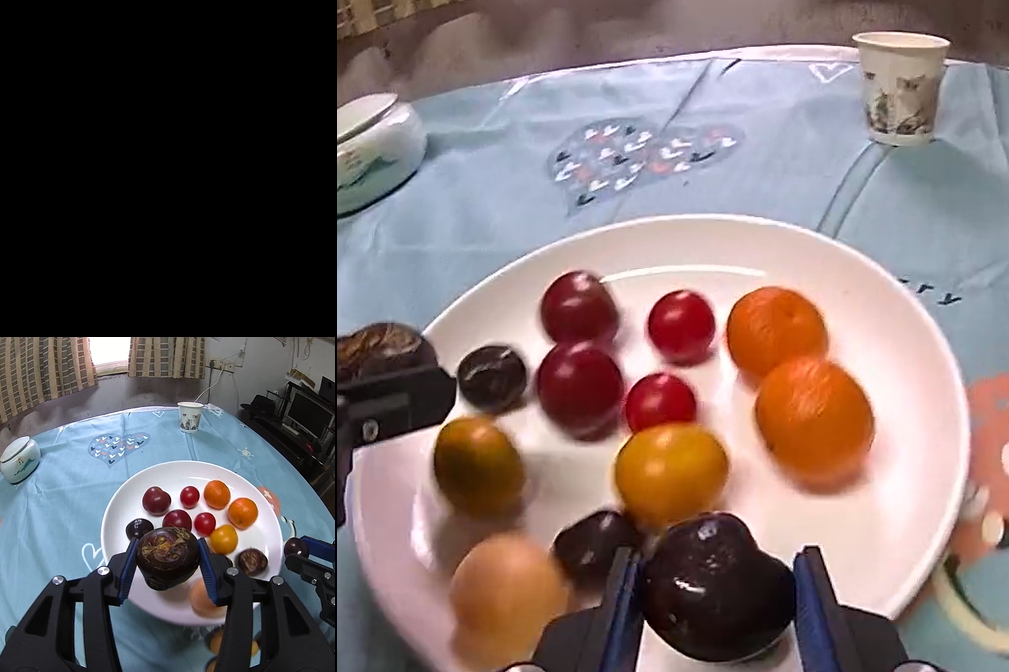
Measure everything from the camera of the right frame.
Grasp planning: width of the dark plum at (717, 592)? Report lengths in inches. Format: JSON

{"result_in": 1.3}

